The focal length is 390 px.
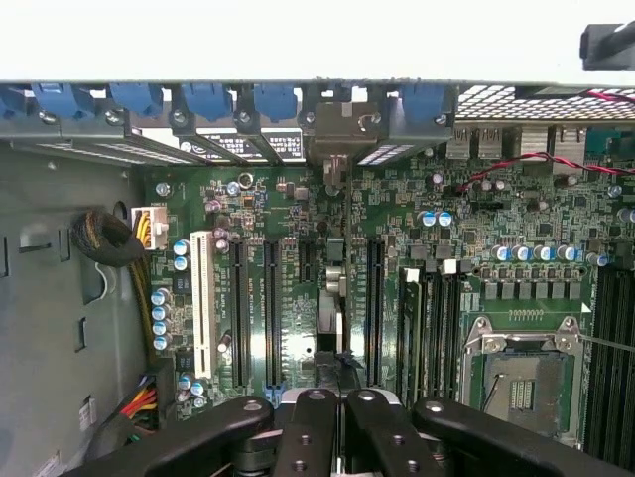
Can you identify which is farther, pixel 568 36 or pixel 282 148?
pixel 282 148

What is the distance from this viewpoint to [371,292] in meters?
0.236

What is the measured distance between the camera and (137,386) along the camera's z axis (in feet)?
0.758

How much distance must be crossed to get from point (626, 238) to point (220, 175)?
249mm

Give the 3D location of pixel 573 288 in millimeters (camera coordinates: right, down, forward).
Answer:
(156, 28, 234)

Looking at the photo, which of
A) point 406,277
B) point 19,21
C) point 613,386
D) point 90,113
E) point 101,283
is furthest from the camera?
point 613,386

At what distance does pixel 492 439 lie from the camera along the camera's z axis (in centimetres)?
8.7

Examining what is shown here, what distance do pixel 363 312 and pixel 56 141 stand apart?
0.576 ft

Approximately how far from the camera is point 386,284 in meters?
0.237

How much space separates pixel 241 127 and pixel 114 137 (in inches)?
1.59

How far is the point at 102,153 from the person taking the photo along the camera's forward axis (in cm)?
16.0

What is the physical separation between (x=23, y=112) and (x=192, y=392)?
179 mm

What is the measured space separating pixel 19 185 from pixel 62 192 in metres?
0.025

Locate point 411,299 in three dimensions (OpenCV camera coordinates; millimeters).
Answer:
(56, 33, 231)

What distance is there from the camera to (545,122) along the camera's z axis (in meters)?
0.193

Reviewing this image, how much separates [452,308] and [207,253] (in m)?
0.150

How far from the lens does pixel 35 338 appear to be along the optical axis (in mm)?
149

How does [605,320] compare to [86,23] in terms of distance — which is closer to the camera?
[86,23]

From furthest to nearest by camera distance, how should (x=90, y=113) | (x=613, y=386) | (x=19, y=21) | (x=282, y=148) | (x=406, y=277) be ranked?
(x=613, y=386) > (x=406, y=277) > (x=282, y=148) > (x=90, y=113) > (x=19, y=21)

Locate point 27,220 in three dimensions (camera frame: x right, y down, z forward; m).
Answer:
(-0.108, -0.009, 0.144)

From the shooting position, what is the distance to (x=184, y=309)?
0.236 meters

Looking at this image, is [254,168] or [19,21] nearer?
[19,21]

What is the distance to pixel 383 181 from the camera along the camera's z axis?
232mm
